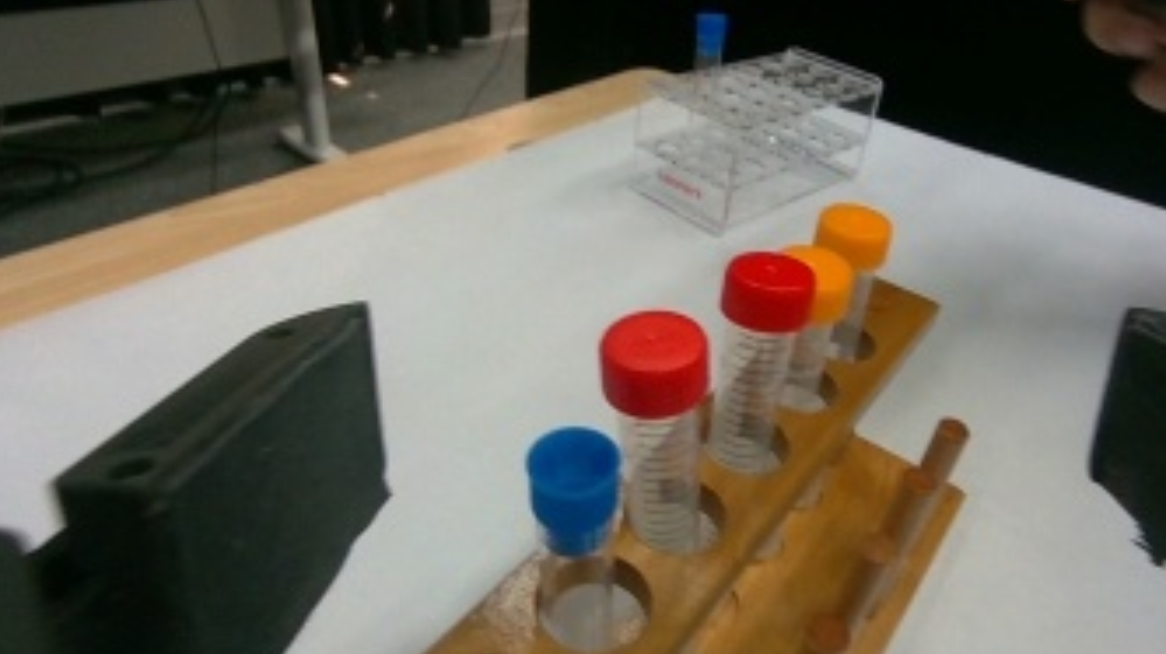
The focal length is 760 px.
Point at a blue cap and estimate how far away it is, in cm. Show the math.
Location: (575, 456)
Opposite edges: (572, 428), (572, 554)
Apparent size = 554 − 428 = 126 px
Actual size ≈ 2.2 cm
Distance = focal length × actual size ÷ apparent size = 760 × 2.2 ÷ 126 = 13.3 cm
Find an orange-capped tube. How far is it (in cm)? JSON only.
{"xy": [852, 229], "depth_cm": 21.0}
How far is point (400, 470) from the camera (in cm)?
28.3
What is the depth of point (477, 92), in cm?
232.6
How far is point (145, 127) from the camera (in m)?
1.854
